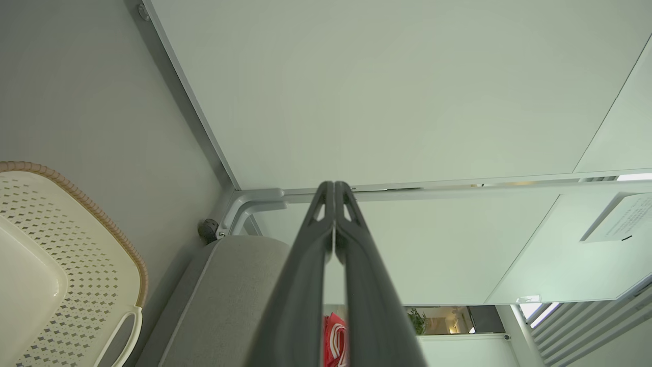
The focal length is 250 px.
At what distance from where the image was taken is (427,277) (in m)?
1.271

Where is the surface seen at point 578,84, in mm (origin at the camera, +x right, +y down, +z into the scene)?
(628, -231, 591)

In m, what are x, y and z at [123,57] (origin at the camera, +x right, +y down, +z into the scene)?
(-0.461, -0.269, 0.542)

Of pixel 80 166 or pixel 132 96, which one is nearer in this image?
pixel 80 166

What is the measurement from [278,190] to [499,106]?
0.719m

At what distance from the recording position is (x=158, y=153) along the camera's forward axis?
63.2 cm

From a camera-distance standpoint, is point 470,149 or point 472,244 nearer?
point 470,149

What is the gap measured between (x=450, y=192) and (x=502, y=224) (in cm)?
30.9

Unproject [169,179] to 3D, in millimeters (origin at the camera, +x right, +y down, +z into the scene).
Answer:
(-426, 8, 669)

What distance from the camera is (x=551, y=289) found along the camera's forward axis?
129.7cm

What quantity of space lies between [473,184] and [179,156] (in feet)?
3.055

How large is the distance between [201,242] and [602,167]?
130.1 centimetres

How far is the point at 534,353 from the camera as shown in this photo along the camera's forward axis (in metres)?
3.069

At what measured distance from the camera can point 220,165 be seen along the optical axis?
2.997 ft

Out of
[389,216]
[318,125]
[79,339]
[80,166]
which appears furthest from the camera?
[389,216]

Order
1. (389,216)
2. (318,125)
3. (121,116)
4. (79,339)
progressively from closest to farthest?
(79,339) → (121,116) → (318,125) → (389,216)

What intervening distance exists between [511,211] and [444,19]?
74.6 cm

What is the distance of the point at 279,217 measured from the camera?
1010mm

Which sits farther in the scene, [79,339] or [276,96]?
[276,96]

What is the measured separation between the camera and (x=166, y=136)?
2.173ft

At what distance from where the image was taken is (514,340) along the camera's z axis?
11.478 feet

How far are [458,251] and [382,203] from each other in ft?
1.552

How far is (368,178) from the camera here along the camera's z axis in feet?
2.781
